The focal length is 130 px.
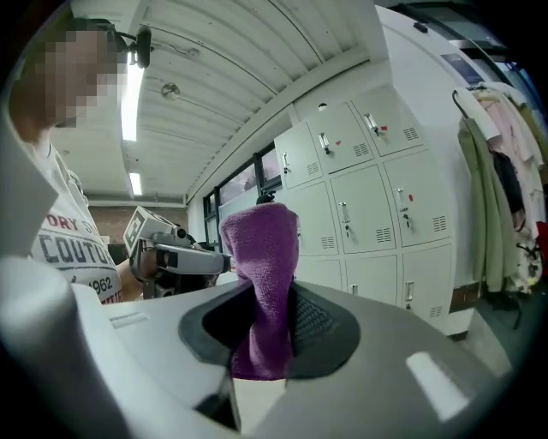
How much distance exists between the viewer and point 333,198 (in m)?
0.693

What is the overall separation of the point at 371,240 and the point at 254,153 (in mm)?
2258

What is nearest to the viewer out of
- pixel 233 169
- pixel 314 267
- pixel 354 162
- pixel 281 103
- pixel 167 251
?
pixel 167 251

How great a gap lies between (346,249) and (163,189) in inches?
181.39

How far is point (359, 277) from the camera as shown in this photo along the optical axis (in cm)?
58.9

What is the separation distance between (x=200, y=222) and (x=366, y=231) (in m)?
3.992

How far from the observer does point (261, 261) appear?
0.288 ft

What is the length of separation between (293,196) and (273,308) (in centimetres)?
82.0

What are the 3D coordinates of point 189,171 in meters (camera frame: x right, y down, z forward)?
(-2.036, -1.108, 2.802)

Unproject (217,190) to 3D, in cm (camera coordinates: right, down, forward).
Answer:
(-143.1, -68.6, 325.3)

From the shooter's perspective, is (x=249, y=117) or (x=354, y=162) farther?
(x=249, y=117)

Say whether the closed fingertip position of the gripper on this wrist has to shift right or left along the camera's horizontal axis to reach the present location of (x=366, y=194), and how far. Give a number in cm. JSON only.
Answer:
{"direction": "right", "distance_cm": 49.6}

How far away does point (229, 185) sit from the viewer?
9.531 feet

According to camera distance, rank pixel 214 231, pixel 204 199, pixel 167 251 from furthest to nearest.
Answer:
1. pixel 204 199
2. pixel 214 231
3. pixel 167 251

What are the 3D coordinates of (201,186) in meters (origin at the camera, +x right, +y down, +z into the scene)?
(-1.830, -0.786, 3.091)

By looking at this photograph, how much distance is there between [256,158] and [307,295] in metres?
2.415

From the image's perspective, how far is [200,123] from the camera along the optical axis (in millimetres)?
1615

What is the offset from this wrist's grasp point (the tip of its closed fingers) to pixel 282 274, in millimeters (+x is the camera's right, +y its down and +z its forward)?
(14, -13, -21)

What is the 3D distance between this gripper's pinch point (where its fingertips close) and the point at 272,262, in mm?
30

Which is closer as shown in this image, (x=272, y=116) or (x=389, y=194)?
(x=389, y=194)

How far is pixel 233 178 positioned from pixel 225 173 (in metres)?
0.210

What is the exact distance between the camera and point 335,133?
26.16 inches

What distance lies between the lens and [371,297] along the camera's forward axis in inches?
21.13

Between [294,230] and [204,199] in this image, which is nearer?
[294,230]

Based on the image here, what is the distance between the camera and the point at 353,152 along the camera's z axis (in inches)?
23.96

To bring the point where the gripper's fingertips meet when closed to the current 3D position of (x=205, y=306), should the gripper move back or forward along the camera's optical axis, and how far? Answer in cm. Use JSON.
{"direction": "back", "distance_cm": 4.7}

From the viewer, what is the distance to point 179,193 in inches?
146.92
